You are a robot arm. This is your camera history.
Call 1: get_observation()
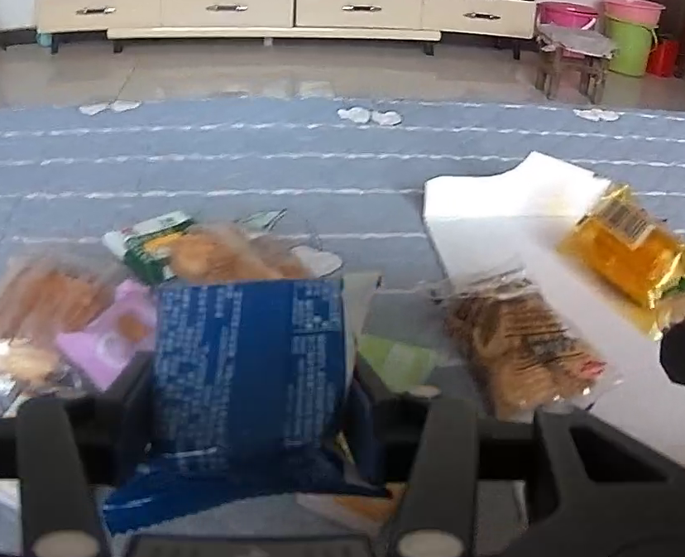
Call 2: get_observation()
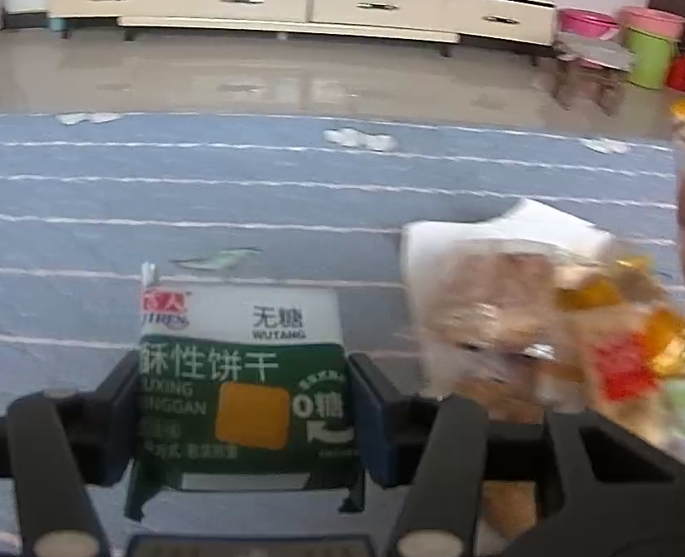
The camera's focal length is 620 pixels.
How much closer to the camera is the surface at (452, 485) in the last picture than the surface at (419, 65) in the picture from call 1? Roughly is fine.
2.46m

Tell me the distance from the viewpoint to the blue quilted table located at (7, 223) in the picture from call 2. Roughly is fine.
Roughly 0.41m

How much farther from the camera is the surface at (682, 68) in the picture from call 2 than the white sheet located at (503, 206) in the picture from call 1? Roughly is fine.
2.28m

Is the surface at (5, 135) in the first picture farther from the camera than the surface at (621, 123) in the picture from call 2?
No

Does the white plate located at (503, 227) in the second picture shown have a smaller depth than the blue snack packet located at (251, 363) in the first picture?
No

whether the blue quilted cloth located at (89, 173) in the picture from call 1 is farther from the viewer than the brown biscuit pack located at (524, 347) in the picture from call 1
Yes

